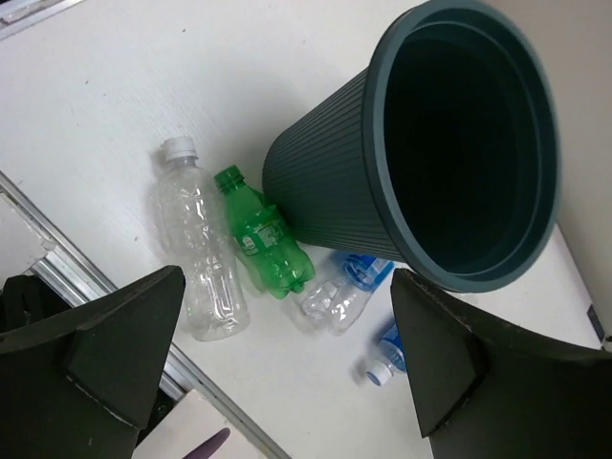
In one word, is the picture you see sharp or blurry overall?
Sharp
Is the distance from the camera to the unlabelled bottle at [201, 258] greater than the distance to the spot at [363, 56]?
no
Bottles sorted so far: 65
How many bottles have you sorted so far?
65 bottles
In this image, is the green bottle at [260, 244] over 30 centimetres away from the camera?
yes
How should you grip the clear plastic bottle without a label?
Grip it gently around the middle, since thin plastic can crush easily.
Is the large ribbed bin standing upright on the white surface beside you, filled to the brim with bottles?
No, it isn't filled with bottles.
